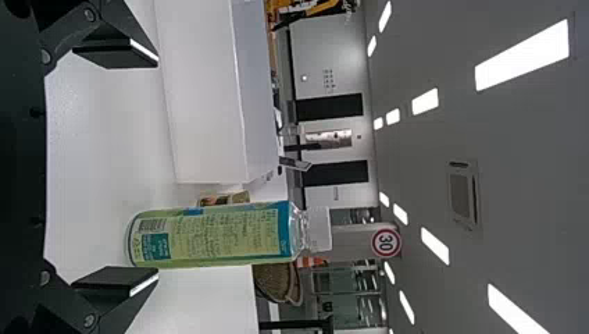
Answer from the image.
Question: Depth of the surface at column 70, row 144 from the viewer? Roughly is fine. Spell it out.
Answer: twenty-seven centimetres

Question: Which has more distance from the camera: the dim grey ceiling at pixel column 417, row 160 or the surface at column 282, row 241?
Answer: the dim grey ceiling at pixel column 417, row 160

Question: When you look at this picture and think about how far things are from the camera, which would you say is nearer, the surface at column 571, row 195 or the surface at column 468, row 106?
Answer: the surface at column 571, row 195

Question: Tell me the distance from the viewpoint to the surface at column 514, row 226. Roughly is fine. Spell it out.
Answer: two hundred eighty-three centimetres

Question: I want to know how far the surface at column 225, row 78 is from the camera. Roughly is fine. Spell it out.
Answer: forty-three centimetres

